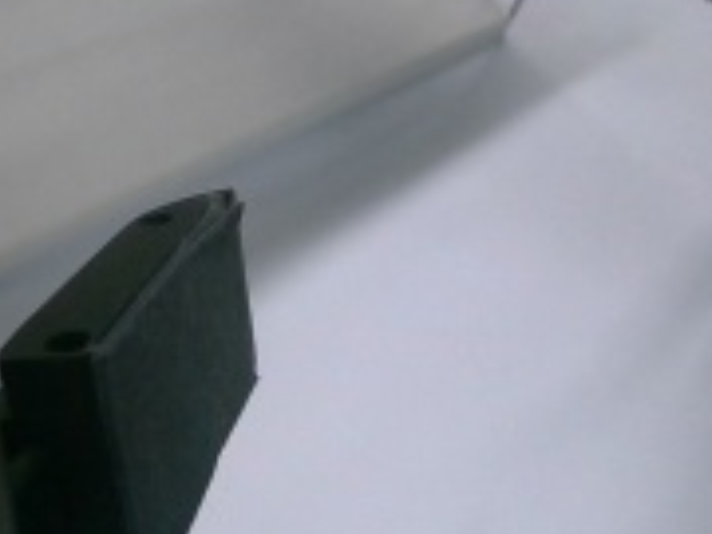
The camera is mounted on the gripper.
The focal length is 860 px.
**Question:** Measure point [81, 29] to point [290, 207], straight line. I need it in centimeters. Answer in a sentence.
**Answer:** Measured point to point, point [81, 29] and point [290, 207] are 10.7 centimeters apart.

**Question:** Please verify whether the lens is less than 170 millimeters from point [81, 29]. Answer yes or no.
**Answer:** No.

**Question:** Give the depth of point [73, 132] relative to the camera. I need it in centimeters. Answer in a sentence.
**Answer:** Relative to the camera, point [73, 132] sits at a depth of 32.3 centimeters.

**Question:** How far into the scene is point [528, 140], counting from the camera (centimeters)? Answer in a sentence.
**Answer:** The depth of point [528, 140] is 42.4 centimeters.

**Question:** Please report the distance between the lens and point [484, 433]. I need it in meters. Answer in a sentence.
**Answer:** The distance between the lens and point [484, 433] is 0.311 meters.

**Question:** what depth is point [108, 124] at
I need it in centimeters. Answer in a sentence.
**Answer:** Point [108, 124] appears at a camera distance of 33.0 centimeters.

